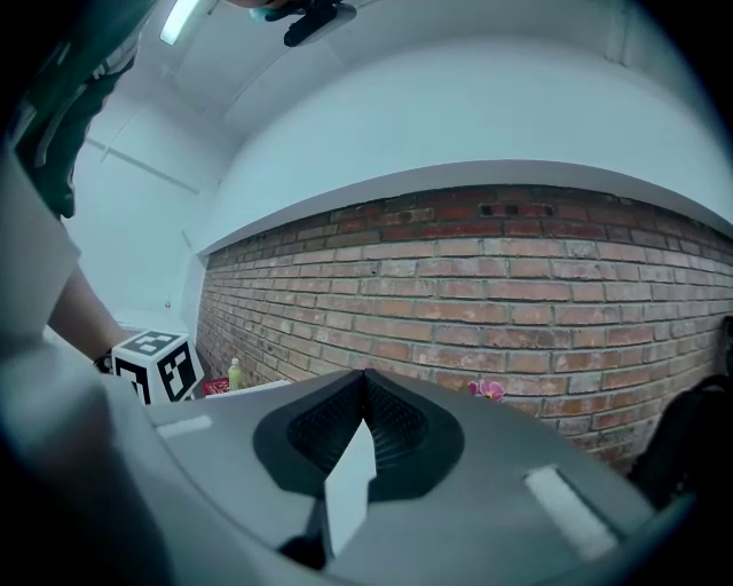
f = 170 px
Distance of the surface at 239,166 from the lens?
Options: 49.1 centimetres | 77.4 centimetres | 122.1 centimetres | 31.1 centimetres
122.1 centimetres

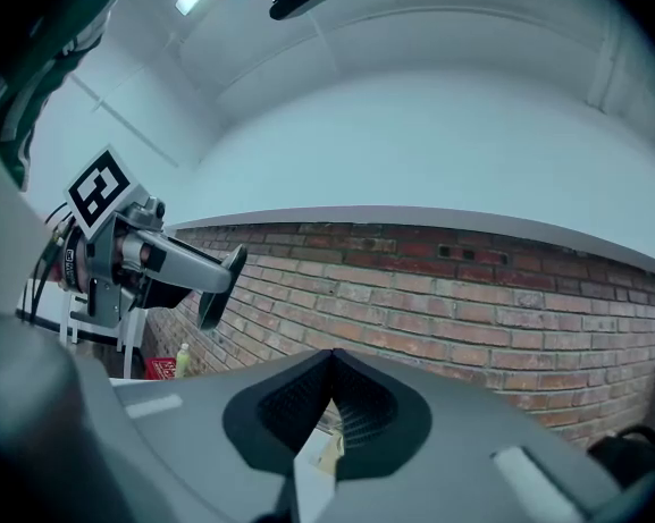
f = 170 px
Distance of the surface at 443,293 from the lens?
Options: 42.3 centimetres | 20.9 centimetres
42.3 centimetres

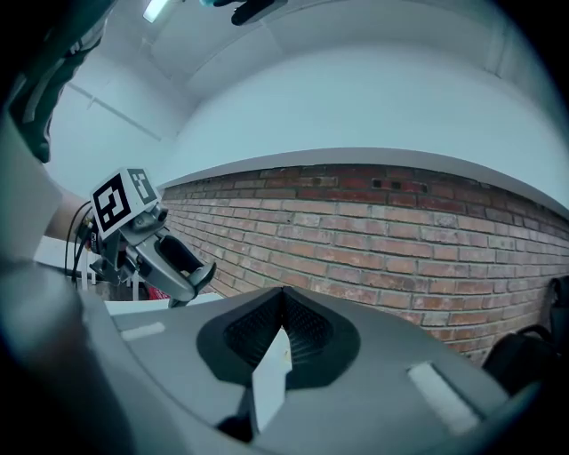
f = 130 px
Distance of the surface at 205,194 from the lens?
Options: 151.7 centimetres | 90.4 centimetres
90.4 centimetres

